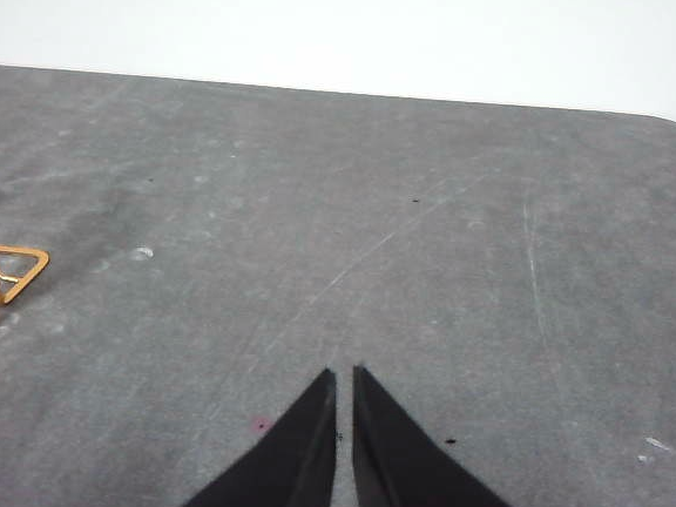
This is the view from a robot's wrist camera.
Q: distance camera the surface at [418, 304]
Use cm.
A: roughly 33.4 centimetres
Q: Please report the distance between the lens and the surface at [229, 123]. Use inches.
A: roughly 22.3 inches
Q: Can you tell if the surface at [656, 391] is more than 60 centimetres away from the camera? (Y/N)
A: N
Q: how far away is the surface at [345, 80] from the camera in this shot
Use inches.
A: roughly 26.8 inches
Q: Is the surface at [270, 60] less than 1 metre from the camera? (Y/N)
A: Y
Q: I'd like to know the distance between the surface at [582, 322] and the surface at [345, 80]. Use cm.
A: roughly 46.1 centimetres
